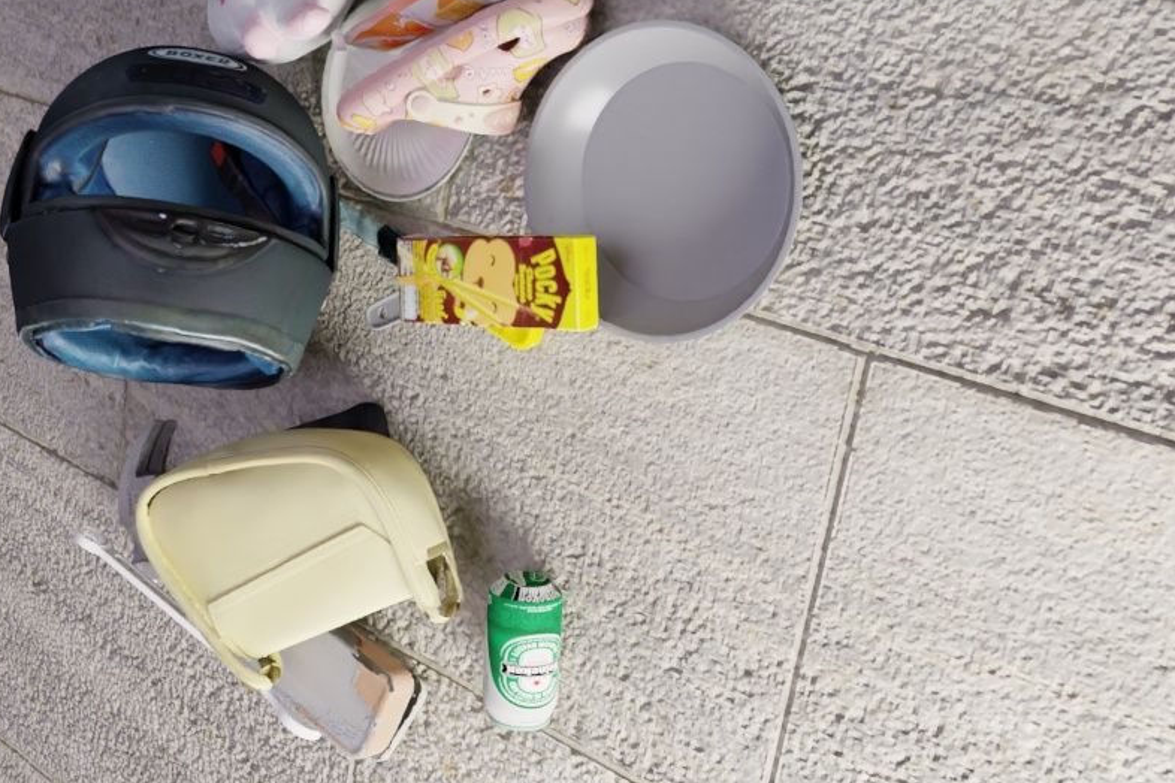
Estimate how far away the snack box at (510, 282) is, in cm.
91.3
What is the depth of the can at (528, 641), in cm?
95.6
